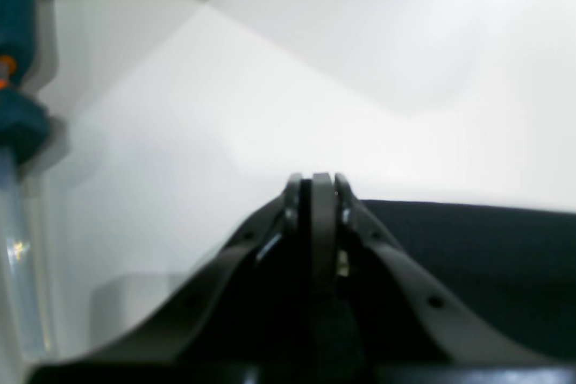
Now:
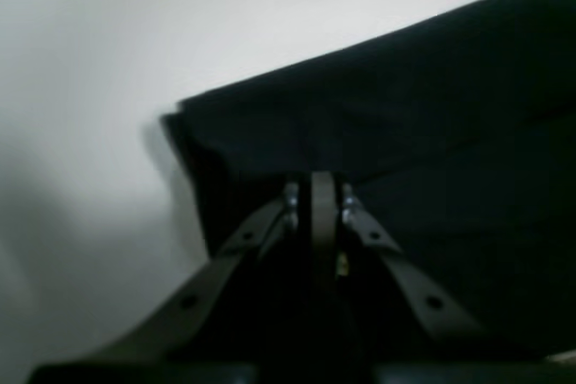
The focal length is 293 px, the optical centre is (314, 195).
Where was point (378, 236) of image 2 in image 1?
on the gripper
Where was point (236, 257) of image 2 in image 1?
on the gripper
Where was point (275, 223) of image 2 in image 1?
on the gripper
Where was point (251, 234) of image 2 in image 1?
on the gripper
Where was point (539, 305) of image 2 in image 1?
out of view
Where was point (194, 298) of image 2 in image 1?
on the gripper
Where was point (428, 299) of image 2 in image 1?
on the gripper
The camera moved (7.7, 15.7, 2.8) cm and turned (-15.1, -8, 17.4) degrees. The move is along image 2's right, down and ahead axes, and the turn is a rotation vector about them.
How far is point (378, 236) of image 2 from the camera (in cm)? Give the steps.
Match in image 1: it moves with the camera, so can't triangulate
Depth ≈ 8.8 cm
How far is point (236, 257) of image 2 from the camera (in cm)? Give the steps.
Match in image 1: it moves with the camera, so can't triangulate
Depth ≈ 7.8 cm
